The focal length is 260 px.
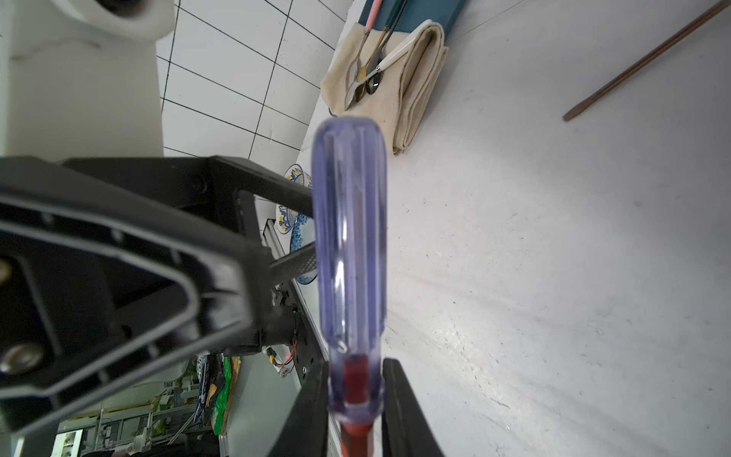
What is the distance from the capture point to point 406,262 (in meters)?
0.304

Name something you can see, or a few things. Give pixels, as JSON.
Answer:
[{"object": "screwdriver", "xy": [349, 237]}]

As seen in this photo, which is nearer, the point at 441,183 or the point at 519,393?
the point at 519,393

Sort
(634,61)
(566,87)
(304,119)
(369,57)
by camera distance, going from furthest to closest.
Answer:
(304,119) → (369,57) → (566,87) → (634,61)

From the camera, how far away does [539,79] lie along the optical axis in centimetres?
22.1

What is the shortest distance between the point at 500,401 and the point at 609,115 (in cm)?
21.5

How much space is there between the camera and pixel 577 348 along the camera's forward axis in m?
0.173

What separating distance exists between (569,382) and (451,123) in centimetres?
23.9

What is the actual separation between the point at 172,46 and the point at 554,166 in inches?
25.01

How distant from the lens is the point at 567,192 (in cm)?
19.2

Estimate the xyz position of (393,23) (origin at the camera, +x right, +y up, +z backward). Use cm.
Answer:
(5.8, 29.3, -39.0)

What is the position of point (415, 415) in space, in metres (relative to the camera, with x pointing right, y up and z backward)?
(0.016, -0.046, -0.067)

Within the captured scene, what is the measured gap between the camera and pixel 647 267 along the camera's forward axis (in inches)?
6.09

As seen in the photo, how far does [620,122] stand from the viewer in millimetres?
175

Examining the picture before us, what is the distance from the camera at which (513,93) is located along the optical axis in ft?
0.778

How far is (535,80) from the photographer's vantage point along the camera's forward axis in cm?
22.3

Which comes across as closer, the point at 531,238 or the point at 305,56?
the point at 531,238

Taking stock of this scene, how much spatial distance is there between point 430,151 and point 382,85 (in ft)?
0.422
